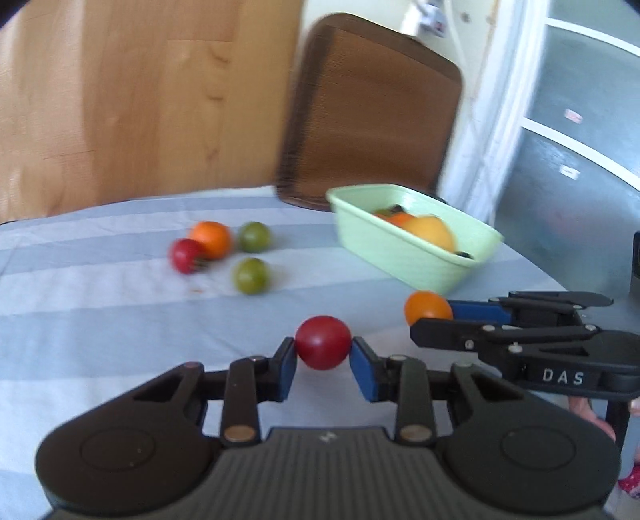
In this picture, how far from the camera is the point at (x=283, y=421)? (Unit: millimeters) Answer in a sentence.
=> From the look of it, the point at (x=283, y=421) is 141mm from the camera.
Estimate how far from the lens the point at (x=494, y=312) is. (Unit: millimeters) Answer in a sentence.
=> Looking through the camera, the point at (x=494, y=312) is about 177mm away.
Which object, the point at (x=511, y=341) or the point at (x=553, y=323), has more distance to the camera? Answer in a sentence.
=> Of the point at (x=511, y=341) and the point at (x=553, y=323), the one with the larger depth is the point at (x=553, y=323).
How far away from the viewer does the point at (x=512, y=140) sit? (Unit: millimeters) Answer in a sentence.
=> The camera depth at the point at (x=512, y=140) is 501mm.
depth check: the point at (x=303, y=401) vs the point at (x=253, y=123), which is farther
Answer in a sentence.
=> From the camera's viewpoint, the farther of the point at (x=303, y=401) and the point at (x=253, y=123) is the point at (x=253, y=123).
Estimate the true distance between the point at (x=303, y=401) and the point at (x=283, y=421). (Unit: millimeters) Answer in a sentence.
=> The straight-line distance between the point at (x=303, y=401) and the point at (x=283, y=421) is 18mm.
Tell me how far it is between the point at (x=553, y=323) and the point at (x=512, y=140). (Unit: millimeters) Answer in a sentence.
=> The Euclidean distance from the point at (x=553, y=323) to the point at (x=512, y=140) measures 533mm.
